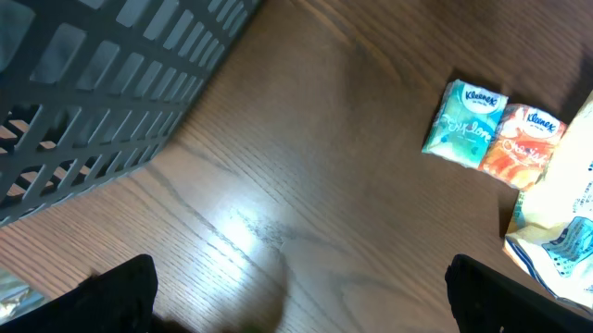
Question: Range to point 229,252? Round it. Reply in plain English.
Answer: From the lens, point 229,252 is about 0.34 m away.

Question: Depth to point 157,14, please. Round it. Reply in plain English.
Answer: Relative to the camera, point 157,14 sits at a depth of 0.16 m.

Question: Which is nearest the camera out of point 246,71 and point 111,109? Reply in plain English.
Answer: The nearer to the camera, of point 246,71 and point 111,109, is point 111,109.

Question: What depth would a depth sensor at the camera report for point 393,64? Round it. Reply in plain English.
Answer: In camera coordinates, point 393,64 has a depth of 0.31 m.

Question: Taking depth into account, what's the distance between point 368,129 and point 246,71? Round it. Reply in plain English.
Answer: The distance from point 368,129 to point 246,71 is 0.14 m.

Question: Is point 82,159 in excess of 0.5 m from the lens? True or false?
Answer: false

